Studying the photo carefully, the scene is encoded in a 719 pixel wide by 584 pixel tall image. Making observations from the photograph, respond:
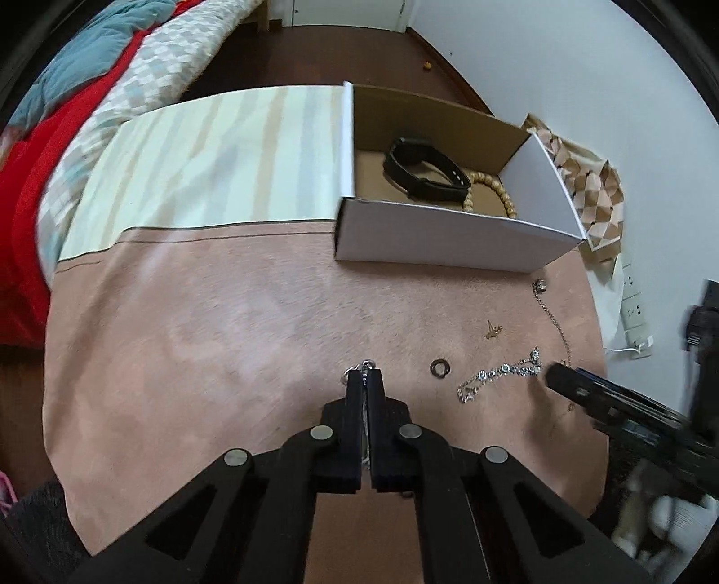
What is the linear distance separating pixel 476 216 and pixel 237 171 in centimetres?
18.8

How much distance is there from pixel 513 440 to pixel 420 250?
0.163 m

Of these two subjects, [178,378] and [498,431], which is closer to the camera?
[178,378]

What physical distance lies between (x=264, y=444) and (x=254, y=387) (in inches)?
1.42

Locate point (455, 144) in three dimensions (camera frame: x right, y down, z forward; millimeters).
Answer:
(88, -148, 214)

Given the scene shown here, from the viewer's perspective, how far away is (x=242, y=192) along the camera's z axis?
0.193 meters

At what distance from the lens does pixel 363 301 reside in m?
0.185

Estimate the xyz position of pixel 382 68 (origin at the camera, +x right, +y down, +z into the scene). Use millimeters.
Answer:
(112, -1248, 1051)

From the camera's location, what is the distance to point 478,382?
182 mm

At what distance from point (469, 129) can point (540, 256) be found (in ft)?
0.414

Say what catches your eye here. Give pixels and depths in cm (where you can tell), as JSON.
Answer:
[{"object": "black band", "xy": [424, 169]}, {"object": "small dark ring", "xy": [440, 368]}, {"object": "quilted bed", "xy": [54, 112]}, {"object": "white cardboard box", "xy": [449, 243], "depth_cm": 16.6}, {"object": "sparkly stone bracelet", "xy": [503, 369]}]

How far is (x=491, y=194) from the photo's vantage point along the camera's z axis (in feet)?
0.780

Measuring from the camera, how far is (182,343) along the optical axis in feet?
0.506

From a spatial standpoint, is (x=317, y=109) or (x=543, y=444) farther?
(x=317, y=109)

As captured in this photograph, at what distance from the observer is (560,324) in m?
0.212

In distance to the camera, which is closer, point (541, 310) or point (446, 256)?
point (446, 256)

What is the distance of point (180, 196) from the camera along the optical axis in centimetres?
17.6

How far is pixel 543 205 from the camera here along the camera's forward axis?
19.3 centimetres
